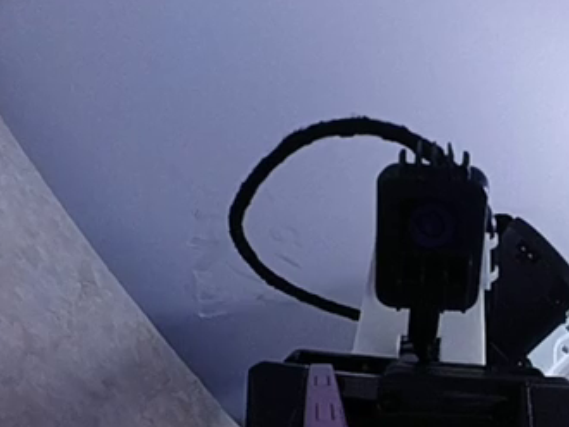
[INFO] estimated depth of the point at [169, 193] (millimeters): 728
[INFO] Euclidean the point at [168, 116]–the point at [495, 136] (millimeters): 394
[INFO] measured depth of the point at [137, 217] (millimeters): 733
